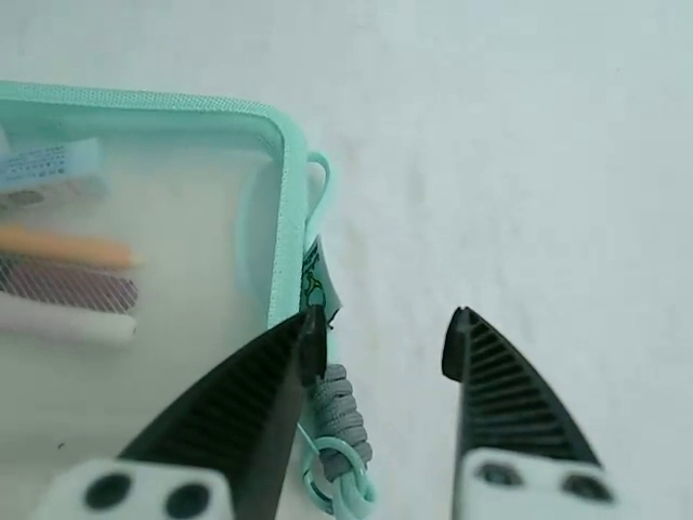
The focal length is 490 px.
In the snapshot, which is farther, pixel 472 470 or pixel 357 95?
pixel 357 95

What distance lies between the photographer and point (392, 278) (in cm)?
20.6

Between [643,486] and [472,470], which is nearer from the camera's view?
[472,470]

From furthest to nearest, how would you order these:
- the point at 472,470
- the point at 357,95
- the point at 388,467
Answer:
the point at 357,95
the point at 388,467
the point at 472,470

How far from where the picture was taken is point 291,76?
0.239m

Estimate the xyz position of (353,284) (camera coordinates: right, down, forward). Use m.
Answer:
(-0.002, 0.010, 0.202)

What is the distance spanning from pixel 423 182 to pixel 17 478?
0.627 ft

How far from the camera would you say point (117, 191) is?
0.660 ft

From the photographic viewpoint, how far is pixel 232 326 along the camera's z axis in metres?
0.187

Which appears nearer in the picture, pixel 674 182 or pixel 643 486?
pixel 643 486

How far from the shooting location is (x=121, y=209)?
0.198 m

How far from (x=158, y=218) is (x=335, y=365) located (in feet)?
0.307

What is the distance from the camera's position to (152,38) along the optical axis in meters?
0.233

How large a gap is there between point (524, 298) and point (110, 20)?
0.760 ft

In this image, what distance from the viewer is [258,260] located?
20.0 cm

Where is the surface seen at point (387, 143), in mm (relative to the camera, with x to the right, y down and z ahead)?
(14, -56, 234)

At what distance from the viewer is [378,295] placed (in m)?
0.202

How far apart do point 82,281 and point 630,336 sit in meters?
0.223

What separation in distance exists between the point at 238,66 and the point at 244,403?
0.617ft

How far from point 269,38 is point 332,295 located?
0.475 feet

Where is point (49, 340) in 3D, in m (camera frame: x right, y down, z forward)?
(-0.110, 0.029, 0.175)

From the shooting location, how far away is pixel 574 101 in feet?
0.871

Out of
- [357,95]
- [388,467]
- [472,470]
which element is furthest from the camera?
[357,95]
